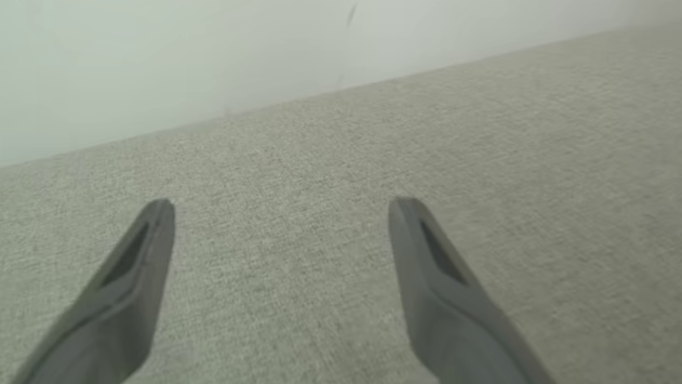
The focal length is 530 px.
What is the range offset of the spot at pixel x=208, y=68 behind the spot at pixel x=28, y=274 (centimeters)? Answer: About 26.1 centimetres
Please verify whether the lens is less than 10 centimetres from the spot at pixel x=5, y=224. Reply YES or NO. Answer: NO
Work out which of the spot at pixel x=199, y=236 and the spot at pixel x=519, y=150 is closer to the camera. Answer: The spot at pixel x=199, y=236
